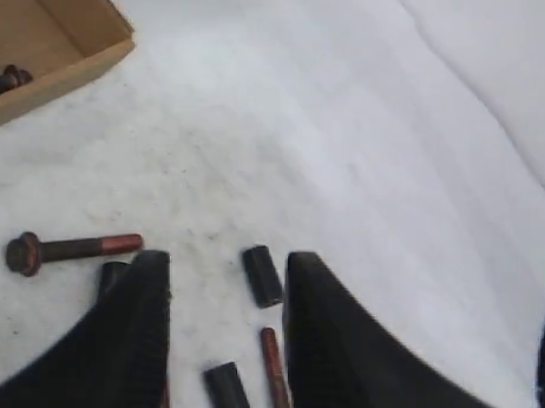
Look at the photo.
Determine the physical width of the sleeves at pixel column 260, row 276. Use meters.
about 0.018 meters
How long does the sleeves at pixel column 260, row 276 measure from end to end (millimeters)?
about 36 millimeters
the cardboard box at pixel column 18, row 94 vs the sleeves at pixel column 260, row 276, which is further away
the sleeves
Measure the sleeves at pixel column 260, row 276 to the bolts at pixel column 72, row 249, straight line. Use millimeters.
about 118 millimeters
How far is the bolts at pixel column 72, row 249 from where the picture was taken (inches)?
about 11.1 inches
